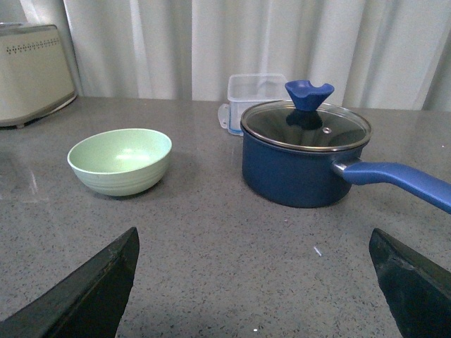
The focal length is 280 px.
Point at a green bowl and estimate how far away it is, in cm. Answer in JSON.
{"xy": [121, 160], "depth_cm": 43.4}
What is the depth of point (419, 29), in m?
0.61
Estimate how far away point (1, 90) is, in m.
0.54
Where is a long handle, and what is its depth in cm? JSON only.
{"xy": [402, 179], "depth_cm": 24.8}
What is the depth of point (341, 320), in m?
0.23
